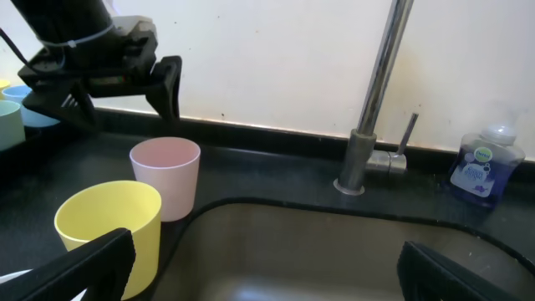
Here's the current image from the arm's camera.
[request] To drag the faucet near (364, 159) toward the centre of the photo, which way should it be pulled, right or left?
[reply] left
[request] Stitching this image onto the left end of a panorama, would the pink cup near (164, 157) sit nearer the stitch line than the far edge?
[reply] no
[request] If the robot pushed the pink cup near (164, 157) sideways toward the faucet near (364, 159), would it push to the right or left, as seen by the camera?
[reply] right
